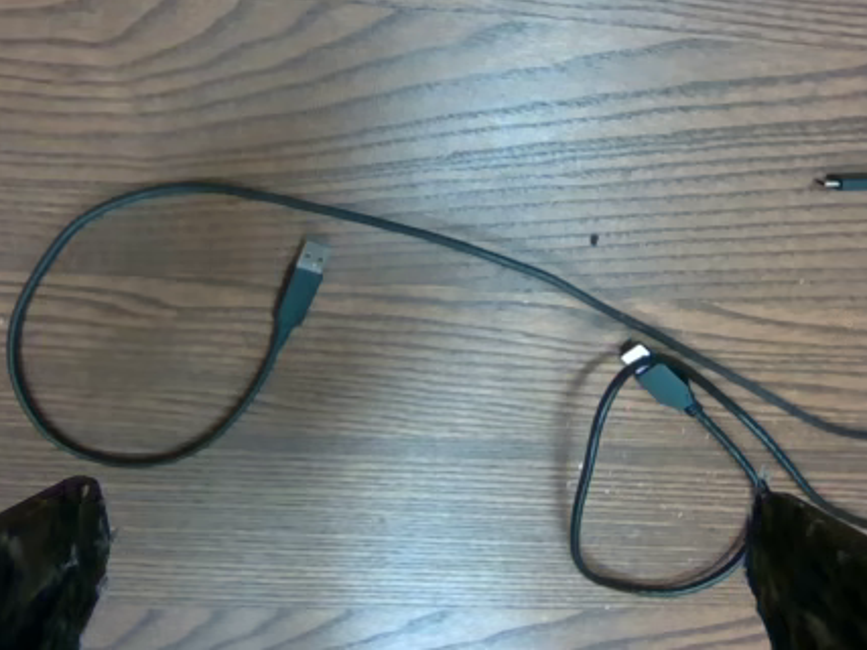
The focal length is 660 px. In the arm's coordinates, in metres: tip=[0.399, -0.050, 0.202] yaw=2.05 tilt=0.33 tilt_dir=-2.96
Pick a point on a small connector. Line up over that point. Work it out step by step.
Small connector: pixel (849, 181)
Going straight down, the gripper lands at: (390, 294)
Error right in the picture: about 0.217 m
Error up in the picture: about 0.055 m
Picture right, in the arm's axes = (cos(yaw), sin(yaw)) = (cos(2.05), sin(2.05)) = (-0.461, 0.887)
Picture up, in the arm's axes = (-sin(yaw), cos(yaw)) = (-0.887, -0.461)
Move = error right * picture right + error up * picture up = 0.217 * (-0.461, 0.887) + 0.055 * (-0.887, -0.461) = (-0.149, 0.167) m
New position = tip + move = (0.399, -0.050) + (-0.149, 0.167) = (0.250, 0.117) m
Distance to move = sqrt((-0.149)^2 + 0.167^2) = 0.224 m
Lined up already (within 0.02 m)? 0.224 >= 0.02, so no
